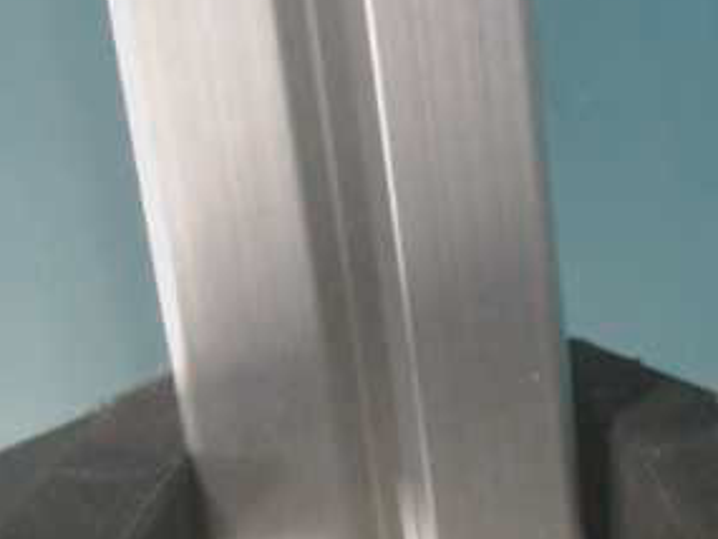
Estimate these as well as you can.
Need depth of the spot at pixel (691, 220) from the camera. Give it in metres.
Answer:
About 0.472 m.
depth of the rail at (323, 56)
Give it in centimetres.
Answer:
About 11.5 cm.
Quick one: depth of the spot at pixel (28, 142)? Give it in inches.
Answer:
About 18.8 in.
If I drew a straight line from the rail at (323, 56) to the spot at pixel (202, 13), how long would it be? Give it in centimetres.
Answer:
About 0.9 cm.
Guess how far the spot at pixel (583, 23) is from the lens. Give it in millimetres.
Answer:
About 458 mm.
